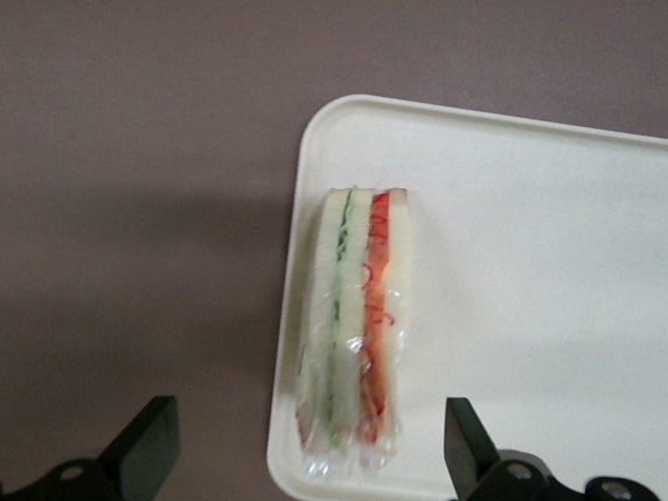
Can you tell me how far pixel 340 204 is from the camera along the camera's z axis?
26.1cm

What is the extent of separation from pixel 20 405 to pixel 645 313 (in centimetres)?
41.9

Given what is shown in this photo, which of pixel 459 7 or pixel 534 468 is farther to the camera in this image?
pixel 459 7

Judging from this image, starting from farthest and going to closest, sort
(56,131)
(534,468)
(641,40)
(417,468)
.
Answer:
1. (417,468)
2. (56,131)
3. (641,40)
4. (534,468)

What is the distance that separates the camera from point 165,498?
0.323m

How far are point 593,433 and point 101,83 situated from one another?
0.384m

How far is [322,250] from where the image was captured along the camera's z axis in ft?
0.794

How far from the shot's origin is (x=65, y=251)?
291mm

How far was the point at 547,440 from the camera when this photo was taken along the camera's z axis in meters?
0.299

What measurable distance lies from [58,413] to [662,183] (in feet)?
1.370

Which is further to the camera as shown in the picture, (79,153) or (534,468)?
(79,153)

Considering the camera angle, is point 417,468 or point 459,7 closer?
point 459,7

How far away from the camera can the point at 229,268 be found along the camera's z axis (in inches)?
11.33

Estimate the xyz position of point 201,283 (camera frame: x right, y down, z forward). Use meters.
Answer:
(-0.084, 0.021, 0.291)

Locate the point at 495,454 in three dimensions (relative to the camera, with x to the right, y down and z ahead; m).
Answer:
(0.042, 0.052, 0.113)

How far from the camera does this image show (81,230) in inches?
11.32

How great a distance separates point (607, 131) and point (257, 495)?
328mm

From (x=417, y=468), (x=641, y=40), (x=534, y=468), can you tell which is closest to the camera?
(x=534, y=468)

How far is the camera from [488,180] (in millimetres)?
268

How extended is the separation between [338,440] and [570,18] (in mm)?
256

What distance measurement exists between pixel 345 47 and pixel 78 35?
15.3 centimetres

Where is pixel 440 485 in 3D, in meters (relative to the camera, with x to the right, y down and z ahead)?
(0.074, 0.163, 0.308)

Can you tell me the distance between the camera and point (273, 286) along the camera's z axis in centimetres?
28.9
